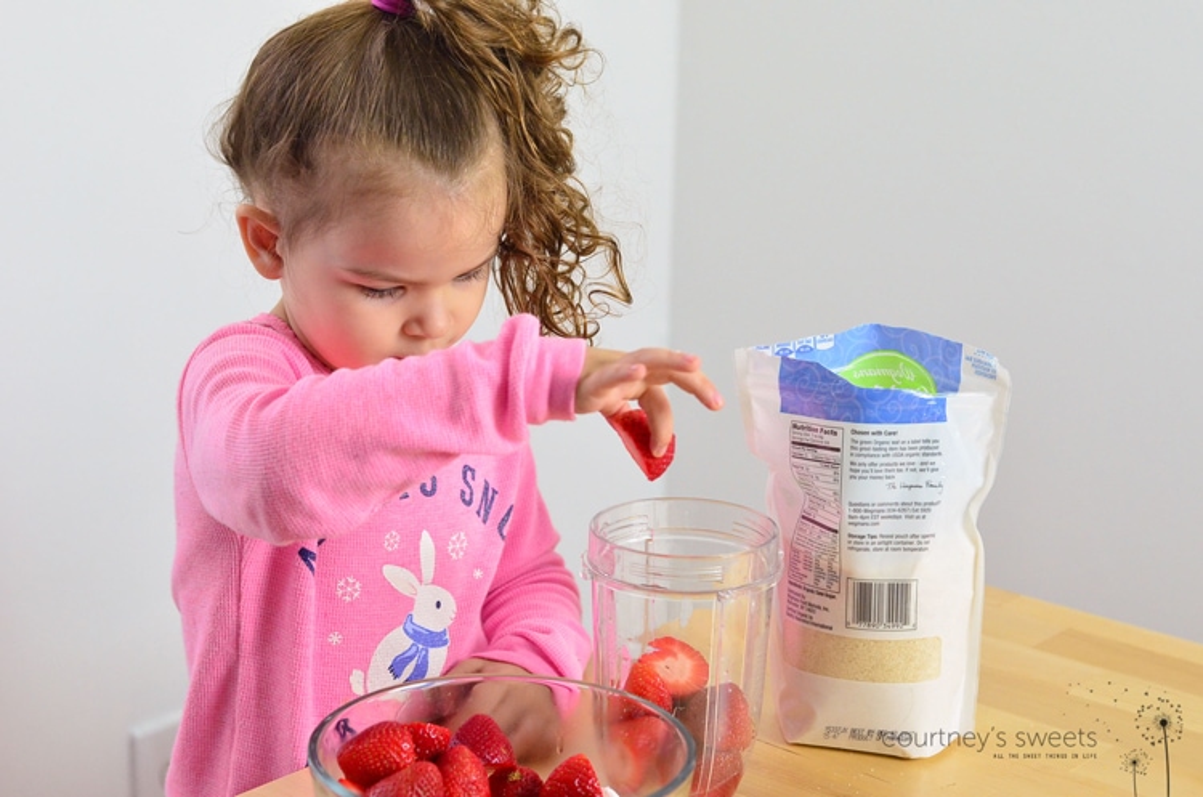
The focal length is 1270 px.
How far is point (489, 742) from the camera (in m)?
0.600
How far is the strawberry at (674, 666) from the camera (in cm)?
68.9
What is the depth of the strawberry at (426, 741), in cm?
59.1
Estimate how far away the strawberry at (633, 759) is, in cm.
60.4
